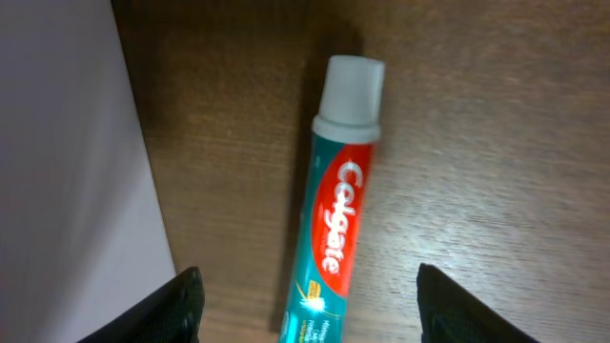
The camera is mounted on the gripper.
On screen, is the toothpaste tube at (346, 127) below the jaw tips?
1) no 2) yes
1
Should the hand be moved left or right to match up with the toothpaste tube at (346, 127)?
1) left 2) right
2
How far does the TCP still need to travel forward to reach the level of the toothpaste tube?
1.9 centimetres.
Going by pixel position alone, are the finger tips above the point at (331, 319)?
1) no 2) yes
2
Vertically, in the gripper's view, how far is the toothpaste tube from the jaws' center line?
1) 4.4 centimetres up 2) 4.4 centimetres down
1
